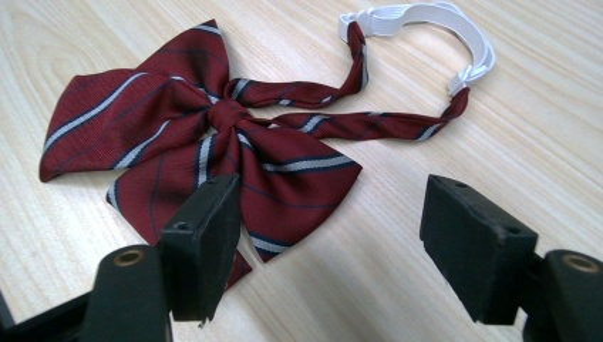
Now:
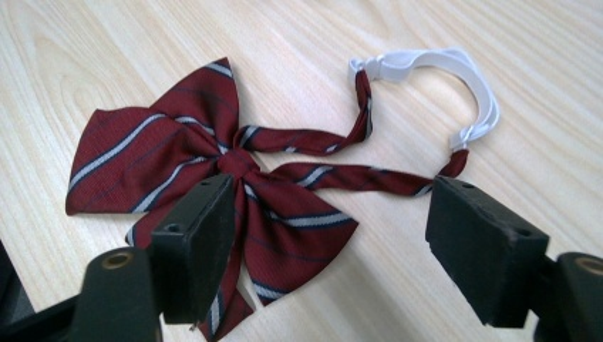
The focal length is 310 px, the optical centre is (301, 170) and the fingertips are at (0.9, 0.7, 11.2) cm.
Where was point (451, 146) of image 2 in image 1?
[449, 92]
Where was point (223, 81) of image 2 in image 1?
[212, 38]
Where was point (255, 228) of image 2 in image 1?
[251, 177]
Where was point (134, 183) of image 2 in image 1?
[116, 138]
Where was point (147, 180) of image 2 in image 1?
[130, 136]
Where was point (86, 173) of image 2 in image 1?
[63, 133]
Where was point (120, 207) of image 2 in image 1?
[100, 164]
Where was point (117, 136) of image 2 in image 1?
[98, 96]
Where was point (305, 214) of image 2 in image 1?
[304, 157]
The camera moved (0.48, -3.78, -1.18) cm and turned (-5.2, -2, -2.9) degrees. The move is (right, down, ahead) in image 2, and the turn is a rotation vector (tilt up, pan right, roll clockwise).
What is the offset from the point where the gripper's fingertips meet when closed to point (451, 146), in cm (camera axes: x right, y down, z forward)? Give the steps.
Same point in image 1: (449, 92)
Lens distortion: small
Without the rotation = (449, 92) rotated by (5.2, 2, 2.9) degrees = (471, 68)
Shift in y = 68 - 146 = -78 px
Pixels from centre = 68 - 170 = -102 px
Depth = (focal length * move down - pixels from centre * move ahead) / shift = (310 * (-3.78) - (-102) * (-1.18)) / (-78) = (-1171.8 - 120.36) / (-78) = -1292.16 / (-78) = 16.6 cm
Right of the camera = (x - centre x) * depth / focal length = (451 - 301) * 16.6 / 310 = 8.0 cm
Down from the camera = (y - centre y) * depth / focal length = (146 - 170) * 16.6 / 310 = -1.3 cm
From the fingertips = (right, down, depth) - fingertips = (8.0, -1.3, 16.6) - (0.9, 0.7, 11.2) = (7.1, -2.0, 5.4) cm
Is that point where the fingertips would close? no
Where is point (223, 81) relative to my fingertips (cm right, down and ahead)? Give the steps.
Same point in image 1: (212, 38)
Lens distortion: small
Without the rotation = (212, 38) rotated by (5.2, 2, 2.9) degrees = (228, 0)
Shift in y = 0 - 81 = -81 px
Pixels from centre = 0 - 170 = -170 px
Depth = (focal length * move down - pixels from centre * move ahead) / shift = (310 * (-3.78) - (-170) * (-1.18)) / (-81) = (-1171.8 - 200.6) / (-81) = -1372.4 / (-81) = 16.9 cm
Right of the camera = (x - centre x) * depth / focal length = (223 - 301) * 16.9 / 310 = -4.3 cm
Down from the camera = (y - centre y) * depth / focal length = (81 - 170) * 16.9 / 310 = -4.9 cm
From the fingertips = (right, down, depth) - fingertips = (-4.3, -4.9, 16.9) - (0.9, 0.7, 11.2) = (-5.2, -5.6, 5.7) cm
Is that point where the fingertips would close? no
